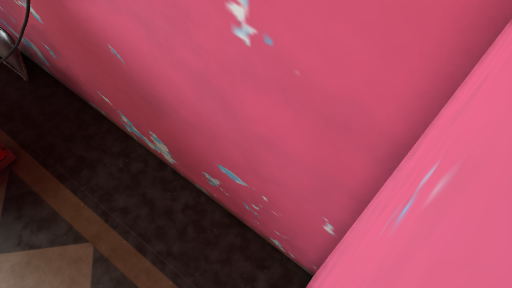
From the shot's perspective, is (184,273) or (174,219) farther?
(174,219)

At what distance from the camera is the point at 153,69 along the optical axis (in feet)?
2.417

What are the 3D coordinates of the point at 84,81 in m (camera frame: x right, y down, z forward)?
(-0.563, -0.205, 1.245)

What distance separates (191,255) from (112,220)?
11.95 inches

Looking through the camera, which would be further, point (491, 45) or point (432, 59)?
point (432, 59)

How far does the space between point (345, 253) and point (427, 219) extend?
0.238 meters

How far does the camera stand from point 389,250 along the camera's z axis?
0.108 m

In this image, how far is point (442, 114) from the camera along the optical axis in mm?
281

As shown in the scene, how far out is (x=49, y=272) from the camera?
4.002 feet

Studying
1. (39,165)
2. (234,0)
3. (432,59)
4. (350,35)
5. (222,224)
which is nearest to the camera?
(432,59)

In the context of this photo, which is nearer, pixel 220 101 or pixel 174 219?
pixel 220 101

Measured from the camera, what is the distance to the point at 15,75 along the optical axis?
159.0cm

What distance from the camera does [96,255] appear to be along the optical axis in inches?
48.89

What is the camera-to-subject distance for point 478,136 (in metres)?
0.092

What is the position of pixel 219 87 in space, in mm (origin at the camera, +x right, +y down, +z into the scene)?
(-58, -90, 602)

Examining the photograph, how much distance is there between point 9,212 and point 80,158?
0.289 meters

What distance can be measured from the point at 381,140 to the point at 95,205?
1156 mm

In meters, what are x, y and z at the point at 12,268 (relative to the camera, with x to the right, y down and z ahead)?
(-0.788, 0.403, 1.227)

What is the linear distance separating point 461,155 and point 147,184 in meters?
1.339

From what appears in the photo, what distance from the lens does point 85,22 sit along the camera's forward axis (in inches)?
31.14

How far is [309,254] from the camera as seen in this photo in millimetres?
1023

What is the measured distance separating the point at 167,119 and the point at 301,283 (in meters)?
0.666

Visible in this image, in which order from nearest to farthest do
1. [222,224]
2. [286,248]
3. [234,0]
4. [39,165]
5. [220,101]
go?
1. [234,0]
2. [220,101]
3. [286,248]
4. [222,224]
5. [39,165]
